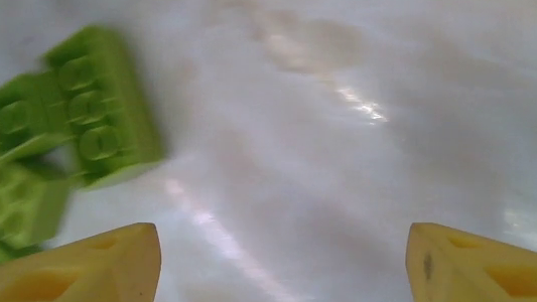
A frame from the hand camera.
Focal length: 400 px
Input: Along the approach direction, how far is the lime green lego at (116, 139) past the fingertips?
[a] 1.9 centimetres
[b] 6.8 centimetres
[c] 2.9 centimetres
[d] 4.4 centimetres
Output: [b]
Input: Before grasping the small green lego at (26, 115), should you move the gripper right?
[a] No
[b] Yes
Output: [a]
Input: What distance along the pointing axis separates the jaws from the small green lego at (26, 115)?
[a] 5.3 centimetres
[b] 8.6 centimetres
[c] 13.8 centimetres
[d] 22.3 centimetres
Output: [b]
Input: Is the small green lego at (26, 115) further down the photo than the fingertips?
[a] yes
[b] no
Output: [b]
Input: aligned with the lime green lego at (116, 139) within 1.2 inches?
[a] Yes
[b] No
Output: [b]
